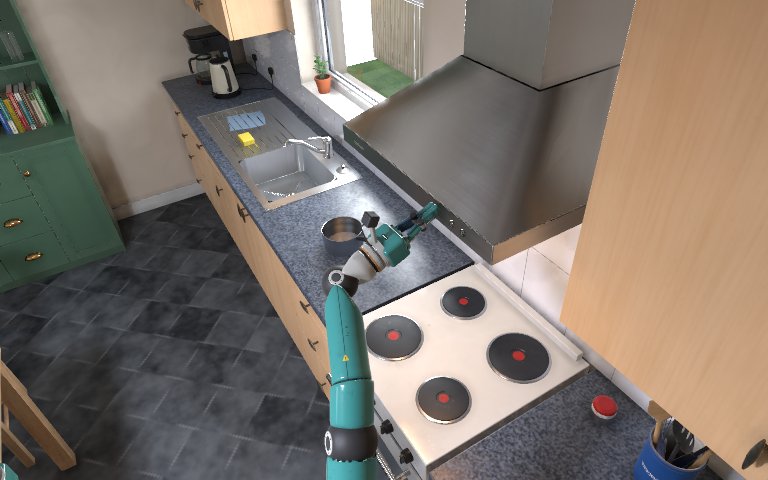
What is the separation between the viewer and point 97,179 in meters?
3.55

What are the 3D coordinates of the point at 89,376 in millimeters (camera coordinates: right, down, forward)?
(-1552, 719, 2747)

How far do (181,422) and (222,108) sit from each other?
1777 mm

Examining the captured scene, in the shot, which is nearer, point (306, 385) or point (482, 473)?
point (482, 473)

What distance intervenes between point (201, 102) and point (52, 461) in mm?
2071

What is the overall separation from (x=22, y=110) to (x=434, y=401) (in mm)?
2961

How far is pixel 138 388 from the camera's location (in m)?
2.67

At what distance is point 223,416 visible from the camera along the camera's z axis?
2.52 m

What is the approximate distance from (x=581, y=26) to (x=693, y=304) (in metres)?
0.56

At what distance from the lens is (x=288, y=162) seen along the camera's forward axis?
9.061 feet

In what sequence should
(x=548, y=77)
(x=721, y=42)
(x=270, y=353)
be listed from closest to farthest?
(x=721, y=42) → (x=548, y=77) → (x=270, y=353)

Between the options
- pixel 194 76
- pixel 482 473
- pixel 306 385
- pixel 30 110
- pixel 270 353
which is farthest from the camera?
pixel 194 76

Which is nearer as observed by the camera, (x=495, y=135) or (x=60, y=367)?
(x=495, y=135)

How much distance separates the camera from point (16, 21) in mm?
2923

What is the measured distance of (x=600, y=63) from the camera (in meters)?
1.09

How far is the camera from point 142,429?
2.49 metres

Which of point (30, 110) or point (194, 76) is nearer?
point (30, 110)

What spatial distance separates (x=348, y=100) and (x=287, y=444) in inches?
67.18

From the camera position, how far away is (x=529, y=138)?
100.6cm

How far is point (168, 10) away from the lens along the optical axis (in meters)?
3.31

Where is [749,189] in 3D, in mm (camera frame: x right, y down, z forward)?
(468, -65, 667)

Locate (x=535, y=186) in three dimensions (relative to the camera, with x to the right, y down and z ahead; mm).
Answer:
(288, -102, 991)

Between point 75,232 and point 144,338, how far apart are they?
93.2 cm
